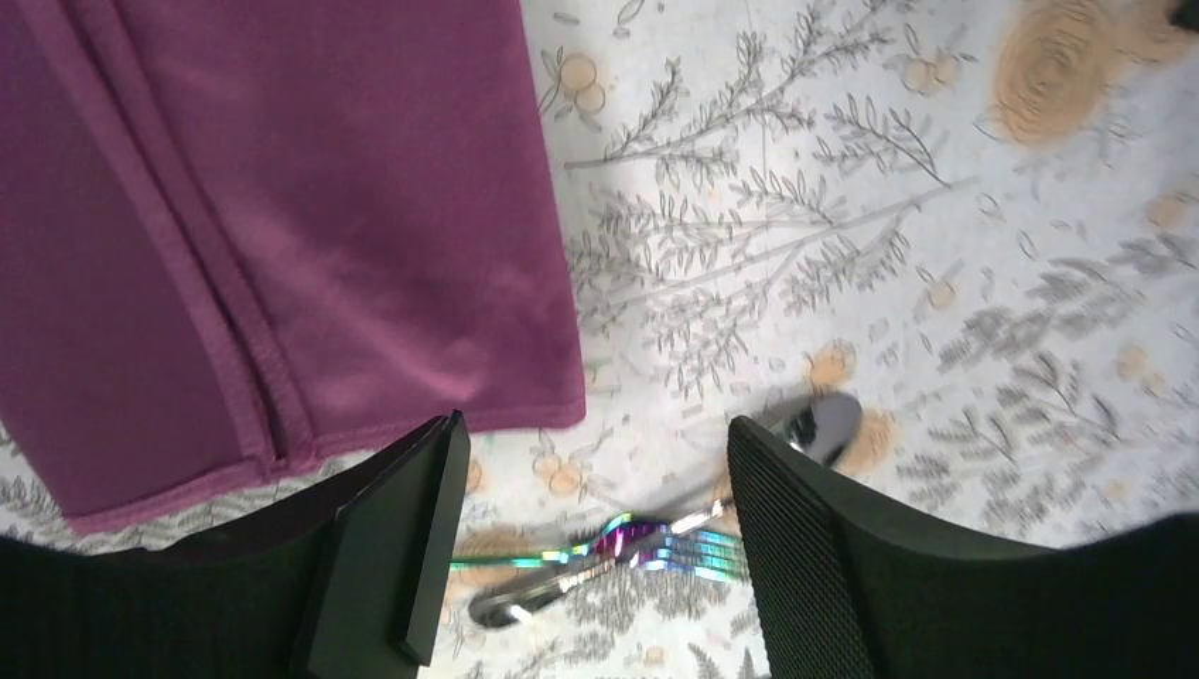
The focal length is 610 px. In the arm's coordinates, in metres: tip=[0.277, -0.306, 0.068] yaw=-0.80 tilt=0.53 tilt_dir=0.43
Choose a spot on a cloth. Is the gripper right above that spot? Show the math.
Cloth: pixel (284, 283)
Where the gripper would land: (566, 349)
Offset right in the picture ≈ -0.081 m
Offset up in the picture ≈ 0.024 m
Picture right, in the arm's axes = (cos(yaw), sin(yaw)) = (cos(-0.80), sin(-0.80)) = (0.697, -0.717)
Picture up, in the arm's axes = (-sin(yaw), cos(yaw)) = (0.717, 0.697)
Move = offset right × picture right + offset up × picture up = -0.081 × (0.697, -0.717) + 0.024 × (0.717, 0.697) = (-0.039, 0.075) m
Goal = tip + move = (0.277, -0.306) + (-0.039, 0.075) = (0.238, -0.231) m
Length of the move = √((-0.039)² + 0.075²) = 0.085 m
Lined up (within 0.02 m)? 0.085 ≥ 0.02, so no
